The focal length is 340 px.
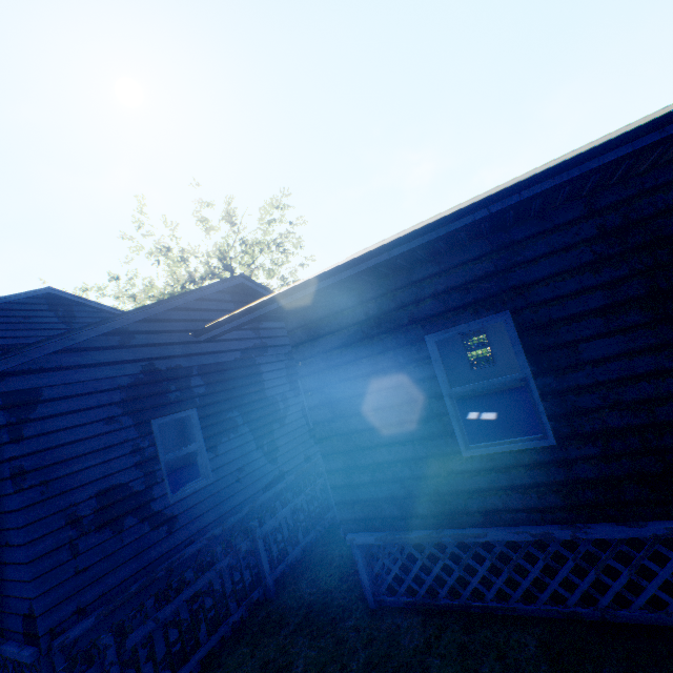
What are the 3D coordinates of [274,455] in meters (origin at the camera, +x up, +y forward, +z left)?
(-3.20, 9.02, 1.65)

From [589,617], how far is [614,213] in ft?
14.5

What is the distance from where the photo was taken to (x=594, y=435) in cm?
362

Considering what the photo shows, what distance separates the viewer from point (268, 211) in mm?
31672

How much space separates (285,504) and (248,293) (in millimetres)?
5876

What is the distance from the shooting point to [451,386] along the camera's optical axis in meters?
13.9

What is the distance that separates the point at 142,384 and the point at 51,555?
283 centimetres

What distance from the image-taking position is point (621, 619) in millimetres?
3633

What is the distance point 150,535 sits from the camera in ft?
19.3

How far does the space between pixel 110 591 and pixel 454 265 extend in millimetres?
6961

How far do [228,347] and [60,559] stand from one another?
16.6 ft

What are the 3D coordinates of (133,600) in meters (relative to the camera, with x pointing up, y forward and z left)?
(-4.29, 5.45, 3.30)

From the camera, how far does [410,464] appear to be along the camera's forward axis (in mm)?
4574

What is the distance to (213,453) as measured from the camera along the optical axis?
293 inches

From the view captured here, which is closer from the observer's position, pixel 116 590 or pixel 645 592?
pixel 645 592

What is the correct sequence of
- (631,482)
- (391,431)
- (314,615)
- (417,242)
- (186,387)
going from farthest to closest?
(186,387) > (314,615) > (391,431) > (631,482) > (417,242)

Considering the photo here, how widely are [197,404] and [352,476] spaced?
4185 mm

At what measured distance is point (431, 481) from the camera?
175 inches

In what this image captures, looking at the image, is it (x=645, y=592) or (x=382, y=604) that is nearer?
(x=645, y=592)

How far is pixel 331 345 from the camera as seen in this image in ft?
16.6

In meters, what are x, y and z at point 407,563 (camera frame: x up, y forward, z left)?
(-3.20, 4.75, -1.00)

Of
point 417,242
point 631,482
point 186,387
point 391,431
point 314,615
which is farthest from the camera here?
point 186,387

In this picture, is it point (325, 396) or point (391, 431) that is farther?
point (325, 396)
